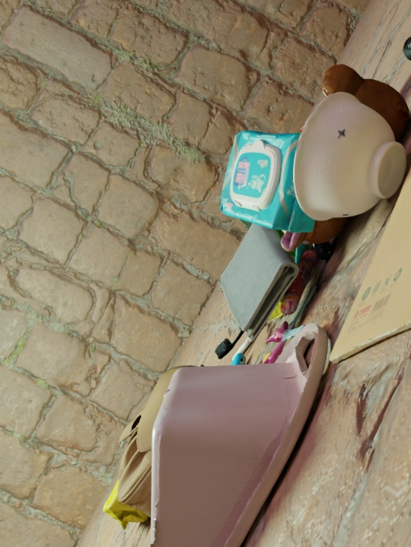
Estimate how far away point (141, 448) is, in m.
0.896
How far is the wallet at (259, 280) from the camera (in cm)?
78.8
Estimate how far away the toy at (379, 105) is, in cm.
74.6
